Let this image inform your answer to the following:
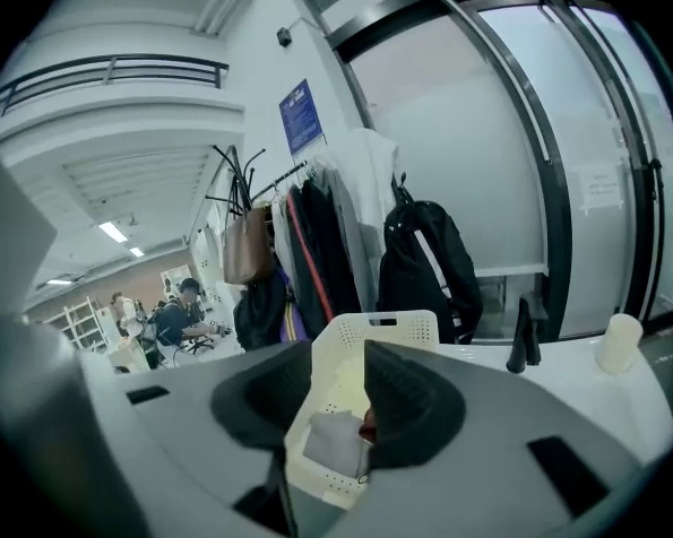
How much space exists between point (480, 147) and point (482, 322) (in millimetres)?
1271

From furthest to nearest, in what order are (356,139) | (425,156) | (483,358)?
(425,156)
(356,139)
(483,358)

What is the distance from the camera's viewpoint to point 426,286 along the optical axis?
472mm

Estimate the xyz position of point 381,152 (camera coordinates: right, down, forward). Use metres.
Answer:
(0.175, -0.449, 0.565)

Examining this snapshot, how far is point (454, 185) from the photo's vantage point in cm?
81.2

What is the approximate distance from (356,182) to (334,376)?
0.68 m

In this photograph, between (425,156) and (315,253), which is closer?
(315,253)

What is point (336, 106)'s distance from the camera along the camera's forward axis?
2.290ft

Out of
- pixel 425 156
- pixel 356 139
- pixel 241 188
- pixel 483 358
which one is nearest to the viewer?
pixel 483 358

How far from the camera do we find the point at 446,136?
724mm

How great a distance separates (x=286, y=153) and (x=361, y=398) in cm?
133.2

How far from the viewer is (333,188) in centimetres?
63.5

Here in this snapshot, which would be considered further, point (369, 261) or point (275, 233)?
point (275, 233)

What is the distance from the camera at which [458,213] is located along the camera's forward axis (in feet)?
2.80

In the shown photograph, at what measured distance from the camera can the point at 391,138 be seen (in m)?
0.91

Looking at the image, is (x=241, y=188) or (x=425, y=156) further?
(x=425, y=156)

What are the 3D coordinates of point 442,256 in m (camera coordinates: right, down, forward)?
(0.348, -0.040, 0.506)

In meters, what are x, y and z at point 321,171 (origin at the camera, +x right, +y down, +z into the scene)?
(-0.064, -0.421, 0.670)

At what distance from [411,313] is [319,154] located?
0.80 m

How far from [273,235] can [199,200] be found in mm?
2948

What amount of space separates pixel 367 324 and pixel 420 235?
380 mm

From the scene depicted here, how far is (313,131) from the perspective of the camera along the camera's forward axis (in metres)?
0.83

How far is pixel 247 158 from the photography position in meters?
1.31
